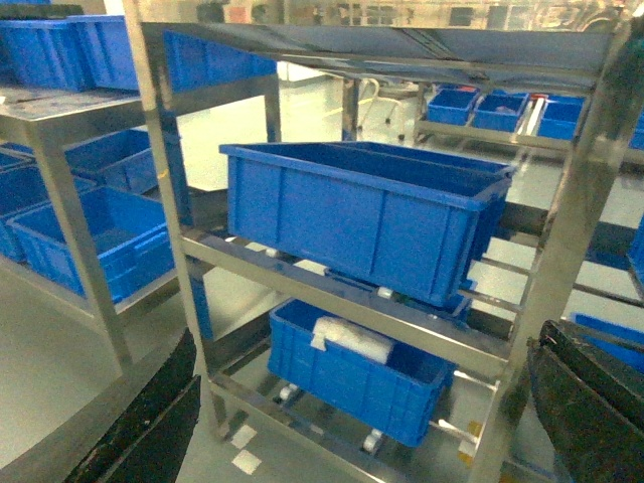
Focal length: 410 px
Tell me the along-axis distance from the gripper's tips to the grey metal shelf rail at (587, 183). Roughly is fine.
11 inches
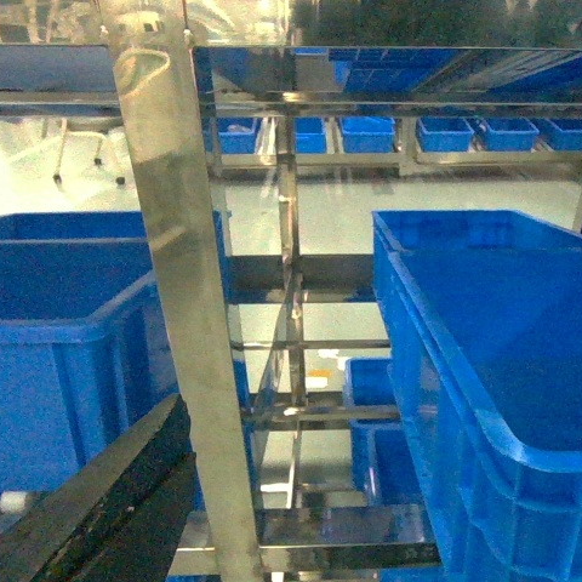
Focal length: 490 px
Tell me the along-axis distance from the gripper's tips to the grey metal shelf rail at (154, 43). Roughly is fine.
7 inches
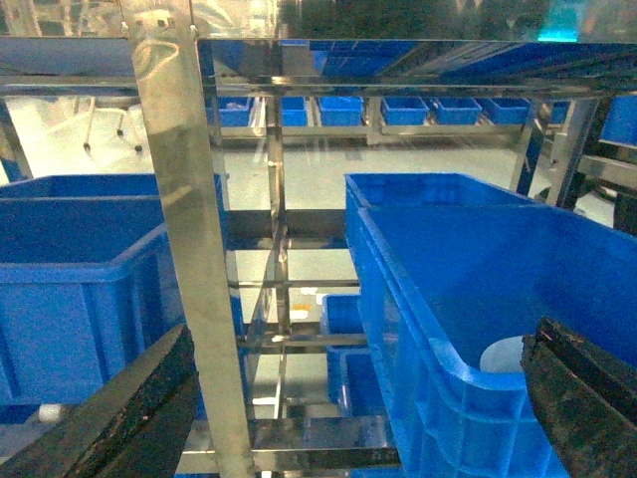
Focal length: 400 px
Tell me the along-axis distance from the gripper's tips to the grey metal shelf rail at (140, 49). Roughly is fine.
7 inches
